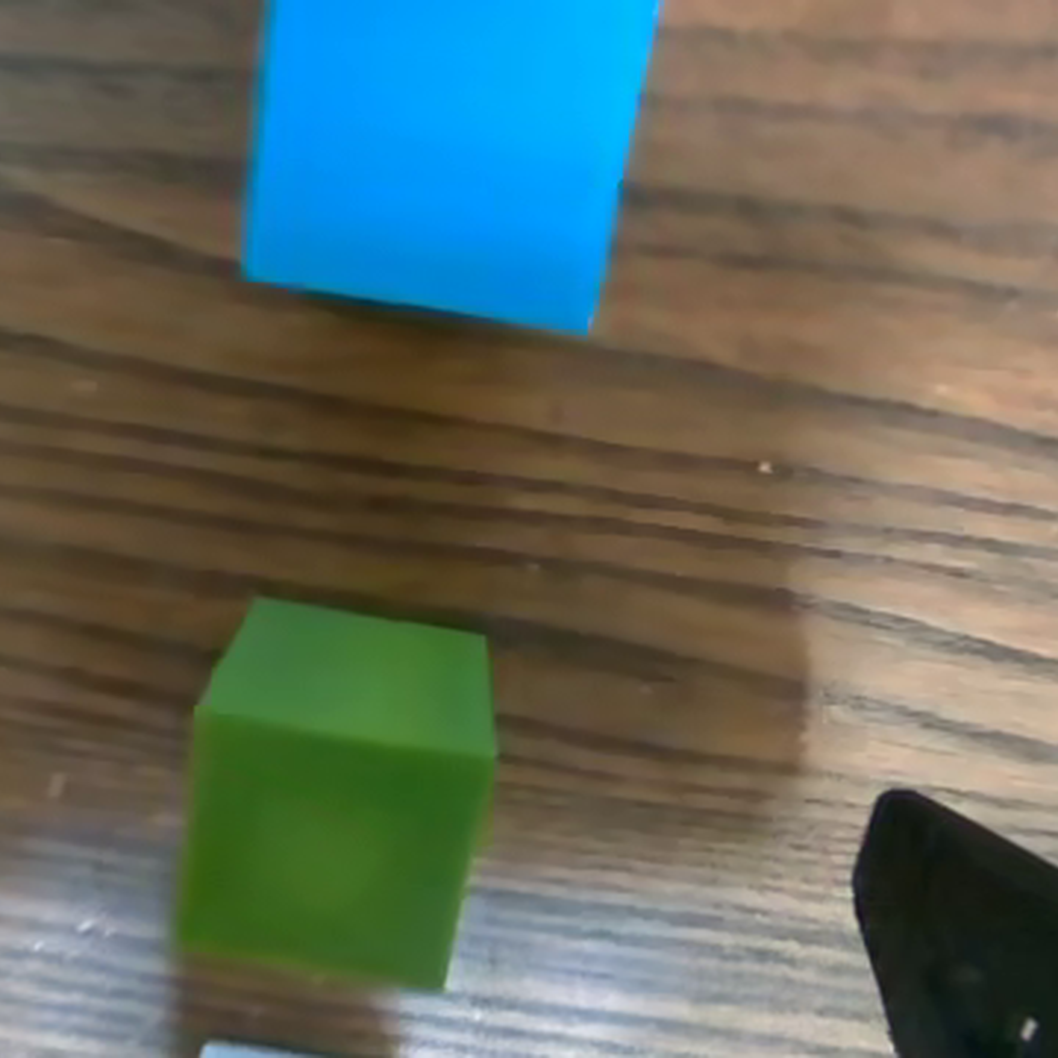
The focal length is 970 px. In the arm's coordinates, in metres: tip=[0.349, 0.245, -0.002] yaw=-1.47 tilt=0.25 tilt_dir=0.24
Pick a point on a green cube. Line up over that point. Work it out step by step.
Green cube: pixel (345, 739)
Where the gripper would land: (398, 834)
Error right in the picture ≈ -0.004 m
Error up in the picture ≈ 0.018 m
Picture right, in the arm's axes = (cos(yaw), sin(yaw)) = (cos(-1.47), sin(-1.47)) = (0.101, -0.995)
Picture up, in the arm's axes = (-sin(yaw), cos(yaw)) = (0.995, 0.101)
Move = error right * picture right + error up * picture up = -0.004 * (0.101, -0.995) + 0.018 * (0.995, 0.101) = (0.018, 0.006) m
Goal = tip + move = (0.349, 0.245) + (0.018, 0.006) = (0.367, 0.251) m
Length of the move = sqrt(0.018^2 + 0.006^2) = 0.019 m
Lined up to begin with (within 0.02 m)? 0.019 < 0.02, so yes
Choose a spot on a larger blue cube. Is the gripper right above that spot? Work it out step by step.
Larger blue cube: pixel (448, 107)
Where the gripper would land: (398, 834)
Error right in the picture ≈ 0.003 m
Error up in the picture ≈ 0.067 m
Picture right, in the arm's axes = (cos(yaw), sin(yaw)) = (cos(-1.47), sin(-1.47)) = (0.101, -0.995)
Picture up, in the arm's axes = (-sin(yaw), cos(yaw)) = (0.995, 0.101)
Move = error right * picture right + error up * picture up = 0.003 * (0.101, -0.995) + 0.067 * (0.995, 0.101) = (0.067, 0.004) m
Goal = tip + move = (0.349, 0.245) + (0.067, 0.004) = (0.416, 0.249) m
Length of the move = sqrt(0.067^2 + 0.004^2) = 0.067 m
Lined up (within 0.02 m)? 0.067 >= 0.02, so no
